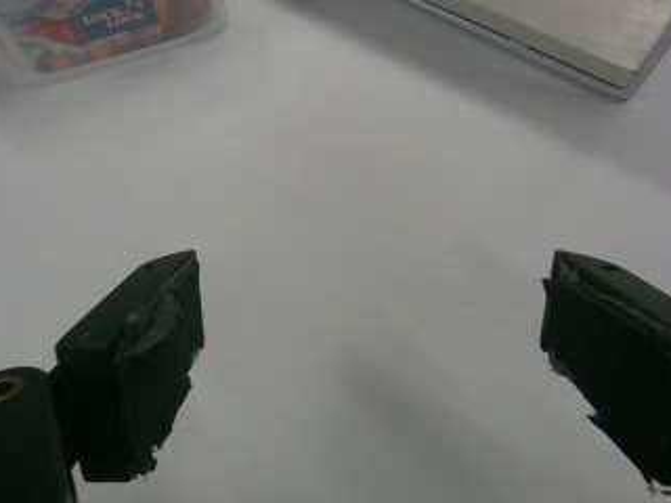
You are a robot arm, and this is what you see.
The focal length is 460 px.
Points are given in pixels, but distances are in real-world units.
* **point-to-point distance the spot at (548, 271)–the spot at (416, 181):** 6.4 cm
* **point-to-point distance the spot at (246, 353)–the spot at (40, 327):** 7.5 cm
* **point-to-point distance the spot at (233, 59)–the spot at (567, 407):** 21.4 cm
* **the spot at (200, 47) or the spot at (40, 327) farther away:** the spot at (200, 47)
* **more distant of the spot at (548, 271) / the spot at (233, 59):** the spot at (233, 59)
* **depth of the spot at (567, 407):** 15.2 cm
* **more distant of the spot at (416, 181) / the spot at (246, 353):** the spot at (416, 181)
